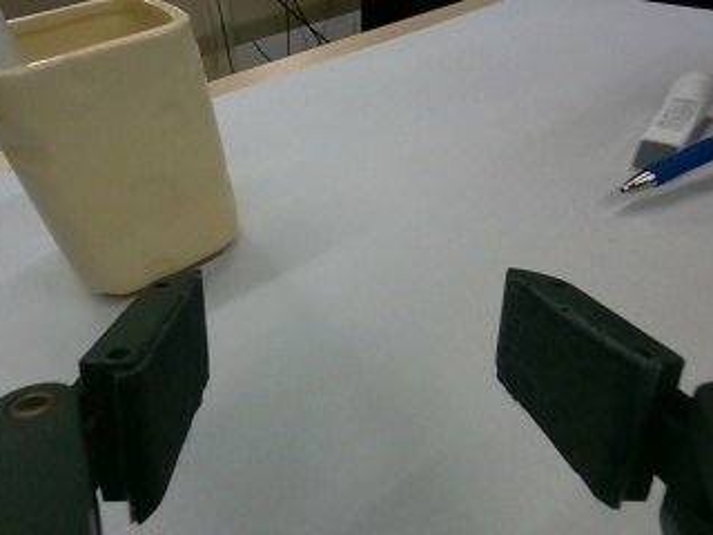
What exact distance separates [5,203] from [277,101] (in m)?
0.213

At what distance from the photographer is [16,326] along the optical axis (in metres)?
0.214

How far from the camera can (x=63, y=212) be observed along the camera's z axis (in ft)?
0.606

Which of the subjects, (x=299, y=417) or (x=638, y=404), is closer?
(x=638, y=404)

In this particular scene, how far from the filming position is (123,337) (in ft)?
0.235

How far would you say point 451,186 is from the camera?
0.937 ft

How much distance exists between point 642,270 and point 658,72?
9.60 inches

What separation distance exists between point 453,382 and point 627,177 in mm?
177

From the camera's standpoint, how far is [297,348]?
20.0 centimetres

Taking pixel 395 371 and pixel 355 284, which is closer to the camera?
pixel 395 371

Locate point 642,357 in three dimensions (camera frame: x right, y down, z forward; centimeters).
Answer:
(4.0, 1.3, 7.1)

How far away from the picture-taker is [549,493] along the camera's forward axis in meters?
0.154

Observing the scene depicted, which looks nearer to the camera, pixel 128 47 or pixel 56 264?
pixel 128 47

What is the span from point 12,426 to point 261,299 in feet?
0.542

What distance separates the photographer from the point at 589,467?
0.080 meters

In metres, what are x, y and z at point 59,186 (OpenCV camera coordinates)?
(-0.114, -0.031, 0.176)

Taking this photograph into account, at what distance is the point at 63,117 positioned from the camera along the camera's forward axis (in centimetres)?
16.1
